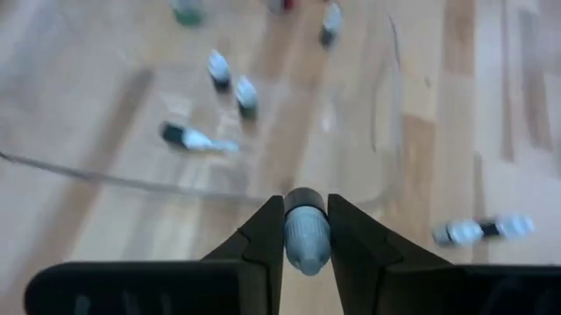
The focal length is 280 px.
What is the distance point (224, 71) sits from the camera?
0.902ft

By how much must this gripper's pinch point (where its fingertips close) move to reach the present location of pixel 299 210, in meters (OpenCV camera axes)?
(-0.004, -0.002, -0.013)

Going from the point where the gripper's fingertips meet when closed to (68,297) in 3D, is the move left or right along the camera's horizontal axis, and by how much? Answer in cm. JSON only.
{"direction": "left", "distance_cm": 3.7}

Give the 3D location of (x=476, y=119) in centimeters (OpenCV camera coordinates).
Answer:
(22.3, -4.7, 32.4)

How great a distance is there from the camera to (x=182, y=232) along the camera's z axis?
25.3 cm

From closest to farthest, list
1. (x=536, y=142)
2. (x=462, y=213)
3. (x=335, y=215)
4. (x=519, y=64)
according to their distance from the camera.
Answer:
(x=335, y=215) → (x=462, y=213) → (x=536, y=142) → (x=519, y=64)

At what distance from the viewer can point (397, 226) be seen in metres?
0.274

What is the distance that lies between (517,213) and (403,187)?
122 millimetres

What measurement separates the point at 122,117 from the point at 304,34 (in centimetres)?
22.7

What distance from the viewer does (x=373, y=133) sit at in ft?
1.004

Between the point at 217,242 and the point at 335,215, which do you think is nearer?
the point at 335,215

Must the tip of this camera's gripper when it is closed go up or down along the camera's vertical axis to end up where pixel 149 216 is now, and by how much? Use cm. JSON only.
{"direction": "down", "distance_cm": 3.2}

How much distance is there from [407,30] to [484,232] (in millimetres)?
255

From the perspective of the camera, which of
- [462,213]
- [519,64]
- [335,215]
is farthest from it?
[519,64]

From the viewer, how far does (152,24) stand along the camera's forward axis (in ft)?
1.094

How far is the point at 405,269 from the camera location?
2.20 inches

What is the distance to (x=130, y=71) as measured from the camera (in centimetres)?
30.9

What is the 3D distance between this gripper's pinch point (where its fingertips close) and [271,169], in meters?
0.173

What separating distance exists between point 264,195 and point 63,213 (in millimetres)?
180

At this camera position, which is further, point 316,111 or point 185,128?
point 316,111

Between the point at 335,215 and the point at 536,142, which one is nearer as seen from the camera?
the point at 335,215

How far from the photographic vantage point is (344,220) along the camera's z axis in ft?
0.277

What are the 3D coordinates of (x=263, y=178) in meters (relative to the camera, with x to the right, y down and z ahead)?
(-0.019, 0.017, 0.277)

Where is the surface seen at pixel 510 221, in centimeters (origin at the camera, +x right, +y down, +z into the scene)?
(19.7, 5.3, 24.3)

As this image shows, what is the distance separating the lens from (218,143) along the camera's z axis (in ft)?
0.939

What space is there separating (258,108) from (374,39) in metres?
0.176

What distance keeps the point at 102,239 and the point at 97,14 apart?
265 millimetres
